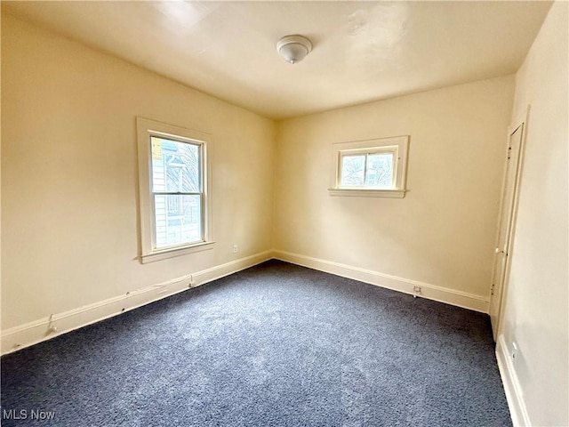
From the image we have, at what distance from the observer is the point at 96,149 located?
2197 millimetres

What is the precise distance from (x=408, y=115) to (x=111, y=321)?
4035mm

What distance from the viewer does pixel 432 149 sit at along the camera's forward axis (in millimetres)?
2857

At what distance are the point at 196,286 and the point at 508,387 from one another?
10.2 ft

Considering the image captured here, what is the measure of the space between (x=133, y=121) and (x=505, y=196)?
3.80m

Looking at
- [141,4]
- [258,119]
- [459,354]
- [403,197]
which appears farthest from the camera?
[258,119]

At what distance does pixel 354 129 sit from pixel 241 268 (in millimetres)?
2759

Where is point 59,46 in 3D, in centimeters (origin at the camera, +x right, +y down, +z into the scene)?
(-186, -137, 195)

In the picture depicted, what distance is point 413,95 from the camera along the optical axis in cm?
294

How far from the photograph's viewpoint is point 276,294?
9.87ft

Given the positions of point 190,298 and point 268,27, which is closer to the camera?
point 268,27

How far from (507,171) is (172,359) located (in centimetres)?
346

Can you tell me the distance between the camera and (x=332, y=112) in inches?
142

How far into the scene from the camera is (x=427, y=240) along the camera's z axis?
2.96 metres

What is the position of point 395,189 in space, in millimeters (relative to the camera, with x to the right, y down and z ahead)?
(1471, -325, 3146)

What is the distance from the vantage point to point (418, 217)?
3.00 metres

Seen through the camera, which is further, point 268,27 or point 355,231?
point 355,231

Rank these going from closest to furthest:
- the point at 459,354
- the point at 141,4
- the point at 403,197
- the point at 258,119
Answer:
the point at 141,4 → the point at 459,354 → the point at 403,197 → the point at 258,119

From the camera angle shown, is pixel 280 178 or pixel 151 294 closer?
pixel 151 294

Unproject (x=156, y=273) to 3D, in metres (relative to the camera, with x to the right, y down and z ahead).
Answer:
(-1.48, 0.70, 2.76)

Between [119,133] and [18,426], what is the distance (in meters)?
2.21

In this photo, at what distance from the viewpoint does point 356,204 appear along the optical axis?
3490 millimetres

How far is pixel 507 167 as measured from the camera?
2348 mm
